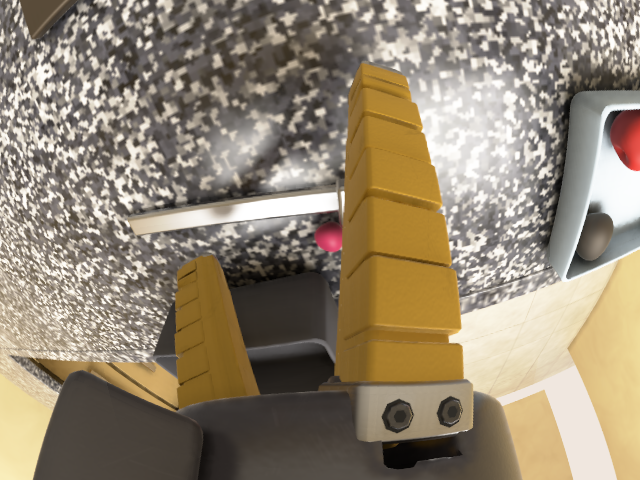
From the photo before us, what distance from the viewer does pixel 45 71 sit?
99 millimetres

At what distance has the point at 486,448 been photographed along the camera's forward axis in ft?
0.11

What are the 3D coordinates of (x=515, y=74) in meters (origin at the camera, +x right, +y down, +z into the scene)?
(0.106, -0.089, 0.115)

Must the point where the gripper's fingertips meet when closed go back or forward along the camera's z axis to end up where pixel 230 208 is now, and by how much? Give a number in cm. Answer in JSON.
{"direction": "forward", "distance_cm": 1.9}

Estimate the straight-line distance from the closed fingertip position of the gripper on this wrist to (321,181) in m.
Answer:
0.03

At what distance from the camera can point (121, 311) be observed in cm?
23.6

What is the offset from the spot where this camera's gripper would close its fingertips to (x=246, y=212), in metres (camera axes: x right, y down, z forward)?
(-0.045, -0.011, 0.021)

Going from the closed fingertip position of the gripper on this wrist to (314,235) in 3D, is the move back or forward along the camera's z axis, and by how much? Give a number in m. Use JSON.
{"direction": "forward", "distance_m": 0.041}

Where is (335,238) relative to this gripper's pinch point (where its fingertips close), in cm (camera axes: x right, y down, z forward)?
(0.6, 0.4, 2.2)

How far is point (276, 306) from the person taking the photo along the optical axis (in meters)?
0.17

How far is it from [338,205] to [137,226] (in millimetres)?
130

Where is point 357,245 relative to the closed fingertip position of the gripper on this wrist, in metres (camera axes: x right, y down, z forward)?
(0.004, 0.006, -0.087)

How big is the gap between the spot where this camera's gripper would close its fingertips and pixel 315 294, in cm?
5.1

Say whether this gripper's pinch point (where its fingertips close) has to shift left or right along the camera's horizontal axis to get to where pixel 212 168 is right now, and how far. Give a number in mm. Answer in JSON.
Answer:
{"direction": "left", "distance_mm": 63}

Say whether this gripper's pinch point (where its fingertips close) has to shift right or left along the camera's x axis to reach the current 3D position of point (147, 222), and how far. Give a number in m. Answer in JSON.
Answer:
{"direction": "left", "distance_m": 0.113}

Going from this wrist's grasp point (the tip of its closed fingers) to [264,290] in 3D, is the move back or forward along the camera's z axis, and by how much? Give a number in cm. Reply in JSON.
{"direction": "forward", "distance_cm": 4.8}

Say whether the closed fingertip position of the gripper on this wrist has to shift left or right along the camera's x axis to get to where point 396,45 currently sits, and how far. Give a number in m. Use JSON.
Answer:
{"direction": "right", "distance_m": 0.033}

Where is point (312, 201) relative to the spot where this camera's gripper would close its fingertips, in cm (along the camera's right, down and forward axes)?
(-0.7, -1.6, 1.7)

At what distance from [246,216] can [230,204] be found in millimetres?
12
